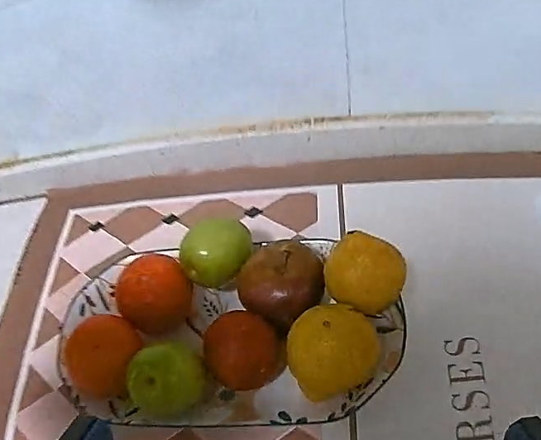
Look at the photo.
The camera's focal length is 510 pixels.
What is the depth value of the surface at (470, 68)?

42.8 centimetres

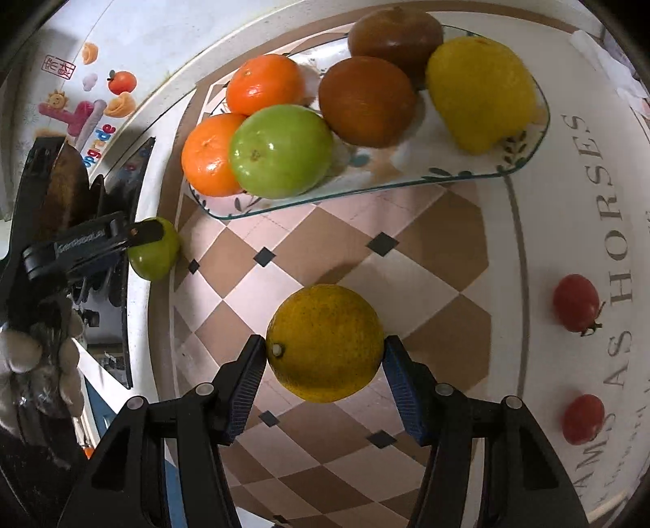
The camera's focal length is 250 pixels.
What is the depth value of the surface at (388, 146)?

13.3 centimetres

